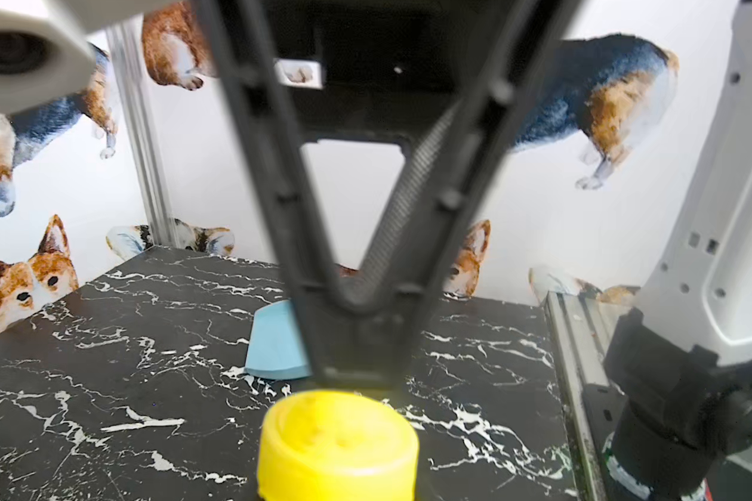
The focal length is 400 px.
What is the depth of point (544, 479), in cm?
34.6
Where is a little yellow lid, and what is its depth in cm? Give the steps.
Location: (339, 444)
Edge pixels: (259, 454), (415, 470)
Size in pixels = sqrt((415 - 259)^2 + (470 - 454)^2) = 157 px
True size: about 3.0 cm
Distance = focal length * true size / size in pixels = 400 * 3.0 / 157 = 7.6 cm
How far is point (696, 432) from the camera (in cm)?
26.9
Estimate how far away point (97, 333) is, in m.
0.53
